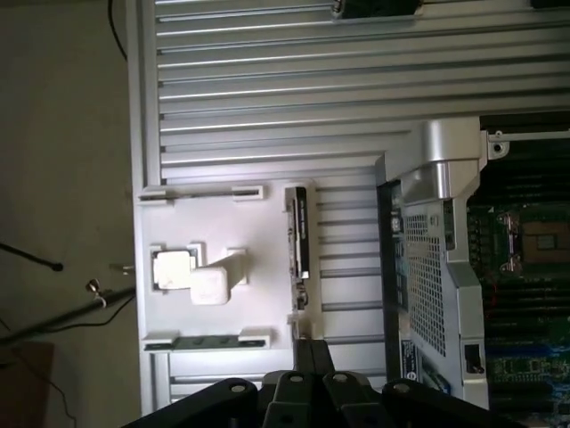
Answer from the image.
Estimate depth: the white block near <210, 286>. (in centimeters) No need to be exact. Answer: Roughly 27cm
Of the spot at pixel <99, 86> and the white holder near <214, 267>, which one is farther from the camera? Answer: The spot at pixel <99, 86>
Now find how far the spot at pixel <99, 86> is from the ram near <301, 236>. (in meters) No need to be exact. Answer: Roughly 1.34m
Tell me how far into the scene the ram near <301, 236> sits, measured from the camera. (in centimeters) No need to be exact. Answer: Roughly 34cm
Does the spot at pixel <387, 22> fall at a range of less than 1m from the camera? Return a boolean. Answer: True
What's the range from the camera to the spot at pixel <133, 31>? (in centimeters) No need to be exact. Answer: Roughly 43cm
